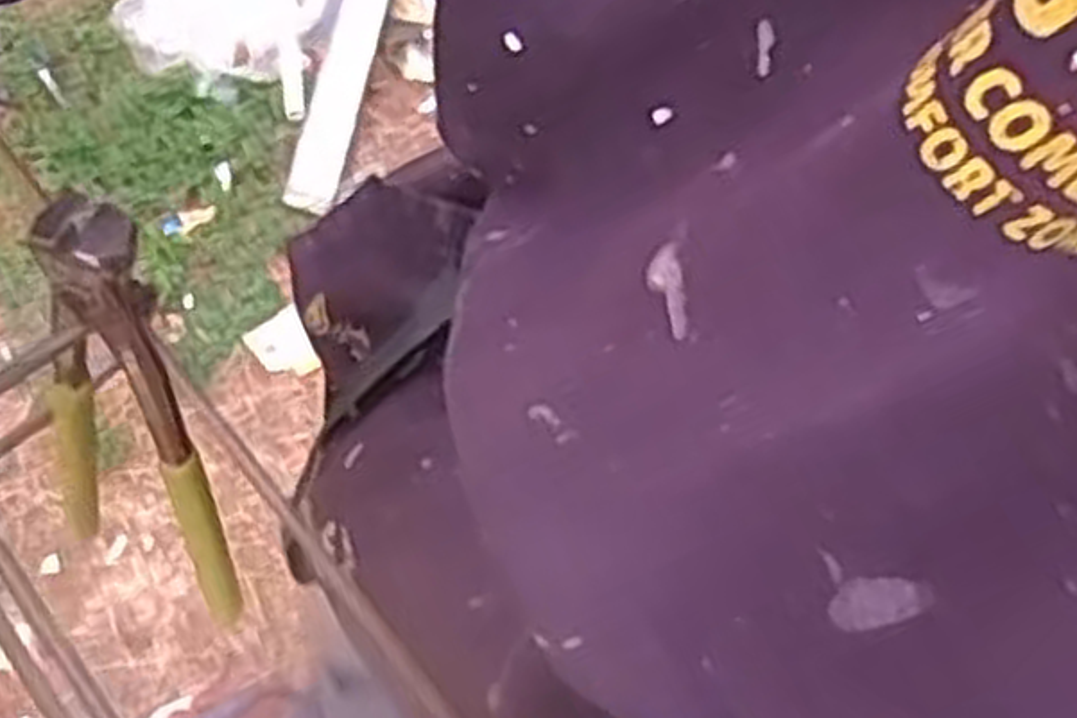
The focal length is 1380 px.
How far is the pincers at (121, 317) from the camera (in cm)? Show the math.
Opposite edges: (97, 200), (222, 627)
True size ~ 14.6 cm
Apparent size = sqrt((222 - 97)**2 + (627 - 200)**2) = 445 px
Distance = focal length * true size / apparent size = 1380 * 14.6 / 445 = 45.3 cm
